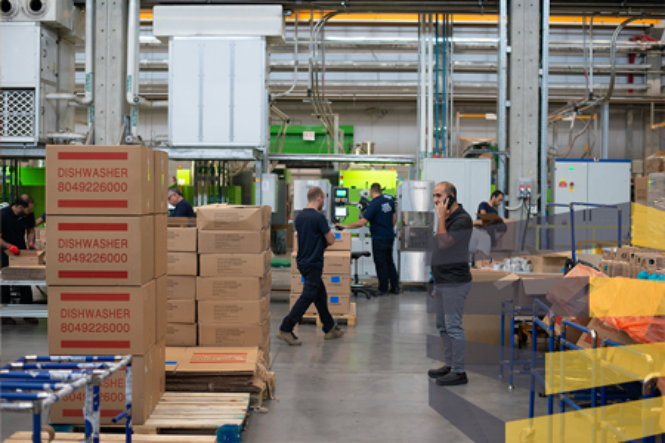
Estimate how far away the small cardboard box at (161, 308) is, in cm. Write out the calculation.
Endpoints: (161, 275), (161, 339)
True span ≈ 37.2 cm
Span in the image = 339 - 275 = 64 px
Focal length ≈ 590 px
Distance = focal length * true span / span in the image = 590 * 37.2 / 64 = 342.9 cm
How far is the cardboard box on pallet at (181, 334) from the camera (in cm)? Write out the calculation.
Endpoints: (165, 334), (197, 334)
True span ≈ 24.1 cm
Span in the image = 197 - 165 = 32 px
Distance = focal length * true span / span in the image = 590 * 24.1 / 32 = 444.3 cm
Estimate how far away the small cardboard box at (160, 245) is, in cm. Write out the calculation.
Endpoints: (160, 213), (160, 276)
True span ≈ 36.5 cm
Span in the image = 276 - 213 = 63 px
Distance = focal length * true span / span in the image = 590 * 36.5 / 63 = 341.8 cm
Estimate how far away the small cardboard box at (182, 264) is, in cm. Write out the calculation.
Endpoints: (167, 264), (198, 264)
True span ≈ 23.6 cm
Span in the image = 198 - 167 = 31 px
Distance = focal length * true span / span in the image = 590 * 23.6 / 31 = 449.2 cm
